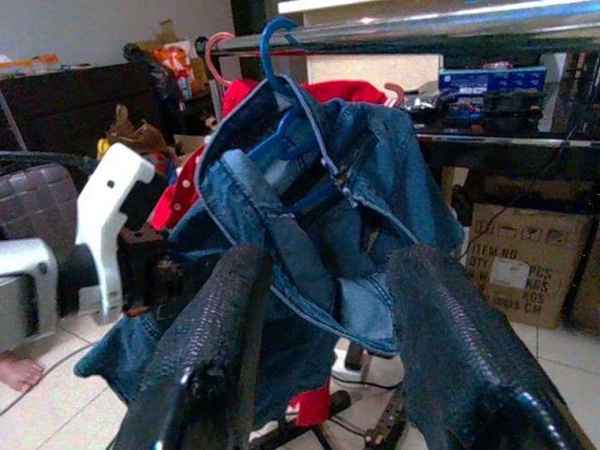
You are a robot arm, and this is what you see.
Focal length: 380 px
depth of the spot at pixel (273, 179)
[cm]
36.6 centimetres
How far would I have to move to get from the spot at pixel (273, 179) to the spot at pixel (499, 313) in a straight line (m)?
0.310 metres
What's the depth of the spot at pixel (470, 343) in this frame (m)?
0.062 metres
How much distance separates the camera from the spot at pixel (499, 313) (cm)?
6.8 centimetres
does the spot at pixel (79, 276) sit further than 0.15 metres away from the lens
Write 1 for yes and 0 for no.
1
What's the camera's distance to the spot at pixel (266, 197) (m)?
0.334 metres
